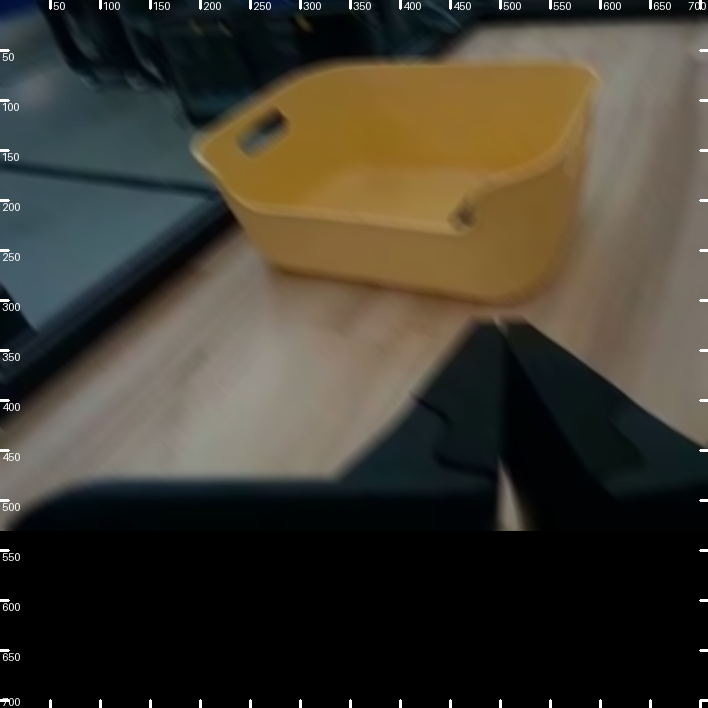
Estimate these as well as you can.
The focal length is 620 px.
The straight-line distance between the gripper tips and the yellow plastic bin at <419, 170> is 32 centimeters.
